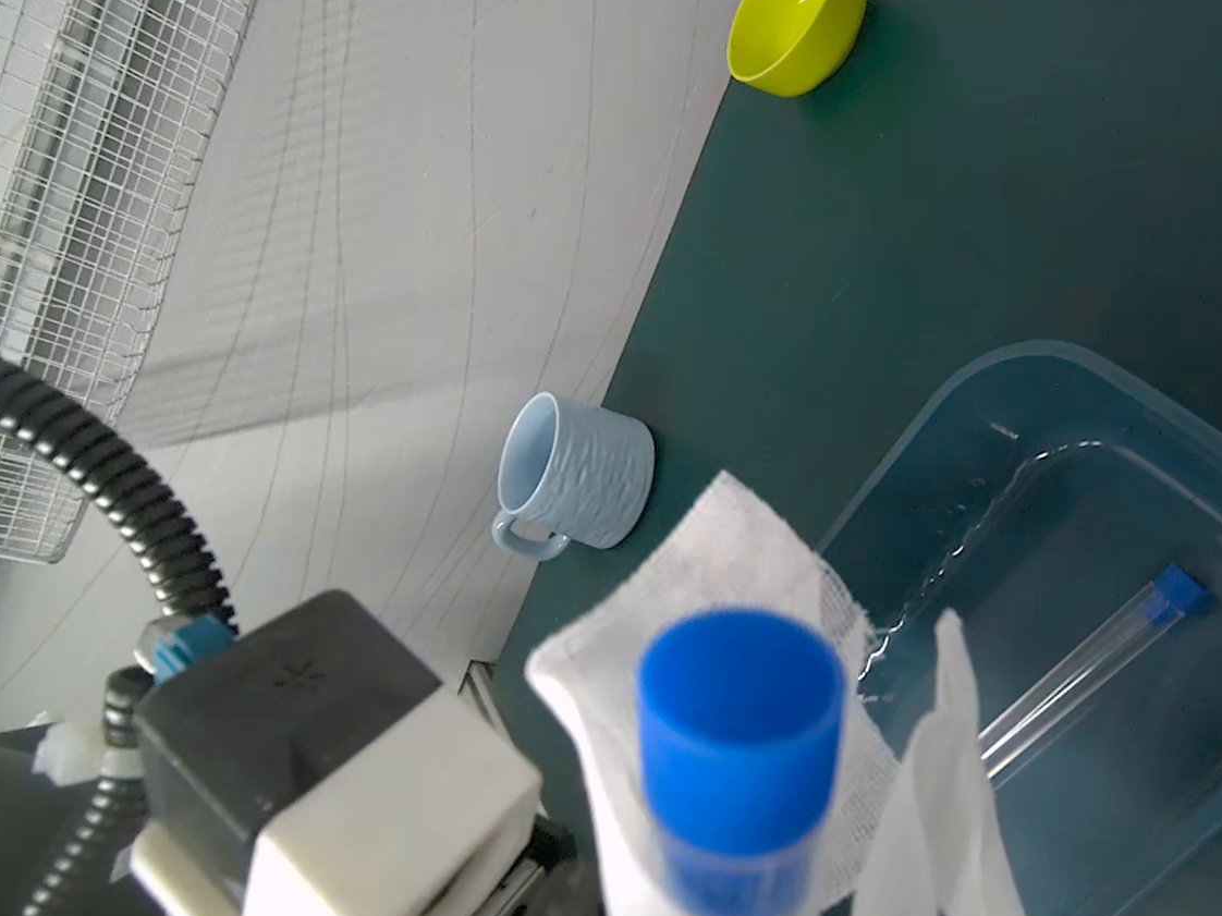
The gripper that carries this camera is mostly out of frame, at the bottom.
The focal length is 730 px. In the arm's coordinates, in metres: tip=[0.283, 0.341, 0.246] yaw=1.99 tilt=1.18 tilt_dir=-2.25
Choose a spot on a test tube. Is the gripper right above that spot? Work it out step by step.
Test tube: pixel (1175, 597)
Where the gripper would land: (718, 907)
Gap right in the picture ~ 0.006 m
Gap up in the picture ~ 0.097 m
Picture right, in the arm's axes = (cos(yaw), sin(yaw)) = (cos(1.99), sin(1.99)) = (-0.407, 0.913)
Picture up, in the arm's axes = (-sin(yaw), cos(yaw)) = (-0.913, -0.407)
Move = gap right * picture right + gap up * picture up = 0.006 * (-0.407, 0.913) + 0.097 * (-0.913, -0.407) = (-0.091, -0.034) m
Target = tip + move = (0.283, 0.341) + (-0.091, -0.034) = (0.192, 0.307) m
Length of the move = sqrt((-0.091)**2 + (-0.034)**2) = 0.097 m
Lined up (within 0.02 m)? 0.097 >= 0.02, so no
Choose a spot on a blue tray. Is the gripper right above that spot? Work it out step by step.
Blue tray: pixel (1052, 484)
Where the gripper would land: (718, 907)
Gap right in the picture ~ -0.028 m (measured in the arm's xy plane; from this camera angle, the point appears right of the landing spot)
Gap up in the picture ~ 0.156 m
Picture right, in the arm's axes = (cos(yaw), sin(yaw)) = (cos(1.99), sin(1.99)) = (-0.407, 0.913)
Picture up, in the arm's axes = (-sin(yaw), cos(yaw)) = (-0.913, -0.407)
Move = gap right * picture right + gap up * picture up = -0.028 * (-0.407, 0.913) + 0.156 * (-0.913, -0.407) = (-0.131, -0.089) m
Target = tip + move = (0.283, 0.341) + (-0.131, -0.089) = (0.152, 0.252) m
Length of the move = sqrt((-0.131)**2 + (-0.089)**2) = 0.158 m
Lined up (within 0.02 m)? 0.158 >= 0.02, so no
